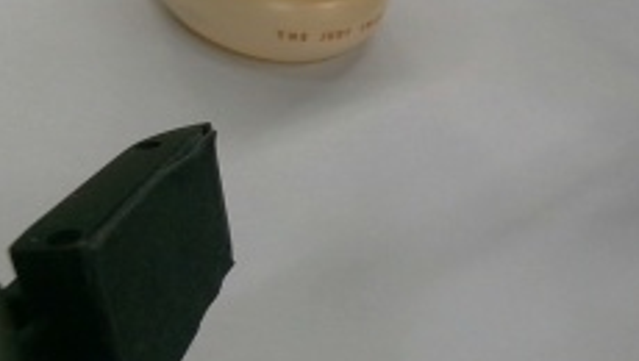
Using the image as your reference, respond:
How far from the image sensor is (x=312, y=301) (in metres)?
0.192

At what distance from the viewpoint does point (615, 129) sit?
289mm

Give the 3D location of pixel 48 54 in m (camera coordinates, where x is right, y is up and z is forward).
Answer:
(-0.093, 0.044, 0.233)

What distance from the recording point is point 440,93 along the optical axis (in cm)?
27.1

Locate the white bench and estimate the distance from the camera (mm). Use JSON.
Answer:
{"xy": [459, 304], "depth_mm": 203}

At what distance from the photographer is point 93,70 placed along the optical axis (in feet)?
0.762

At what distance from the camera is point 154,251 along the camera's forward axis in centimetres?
8.2

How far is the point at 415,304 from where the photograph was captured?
199mm

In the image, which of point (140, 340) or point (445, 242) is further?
point (445, 242)

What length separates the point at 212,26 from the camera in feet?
0.793

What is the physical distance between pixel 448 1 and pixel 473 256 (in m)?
0.161

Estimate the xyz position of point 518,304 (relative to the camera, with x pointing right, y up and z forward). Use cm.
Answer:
(7.2, -4.5, 20.8)

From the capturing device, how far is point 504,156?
25.5 cm

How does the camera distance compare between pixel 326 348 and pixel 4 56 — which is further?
pixel 4 56

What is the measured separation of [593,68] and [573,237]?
128 mm

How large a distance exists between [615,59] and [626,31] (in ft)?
0.126

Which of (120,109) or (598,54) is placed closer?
(120,109)

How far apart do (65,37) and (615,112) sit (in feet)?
0.826
